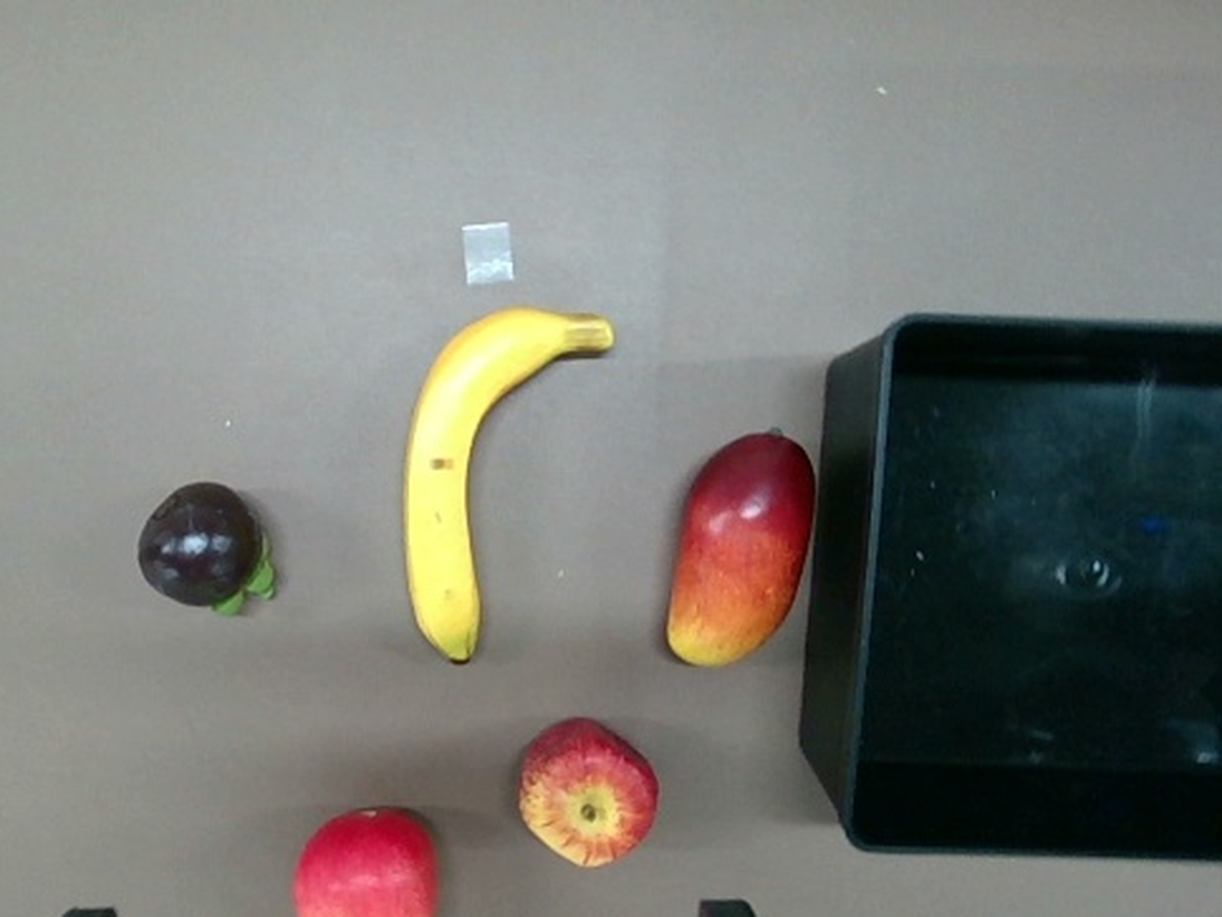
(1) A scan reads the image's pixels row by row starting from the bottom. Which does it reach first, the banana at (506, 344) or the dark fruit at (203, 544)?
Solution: the dark fruit
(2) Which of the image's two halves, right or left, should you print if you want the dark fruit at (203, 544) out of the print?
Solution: right
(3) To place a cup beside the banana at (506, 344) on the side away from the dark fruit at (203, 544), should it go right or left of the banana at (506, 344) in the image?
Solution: right
